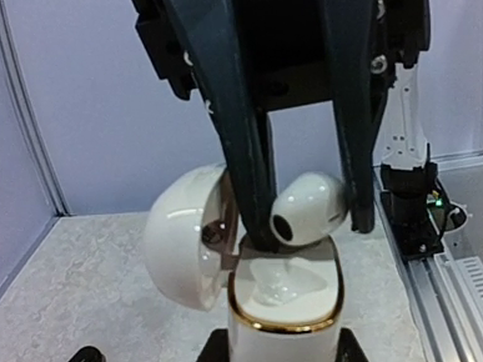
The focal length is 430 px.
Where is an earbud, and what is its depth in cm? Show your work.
Pixel: (310, 210)
Edge pixels: (278, 238), (340, 181)
Apparent size = sqrt((340 - 278)^2 + (238 - 181)^2) = 84 px
True size: about 1.8 cm
Depth = focal length * true size / apparent size = 430 * 1.8 / 84 = 9.2 cm
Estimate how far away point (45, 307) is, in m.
0.602
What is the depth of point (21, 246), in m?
0.781
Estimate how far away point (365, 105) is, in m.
0.094
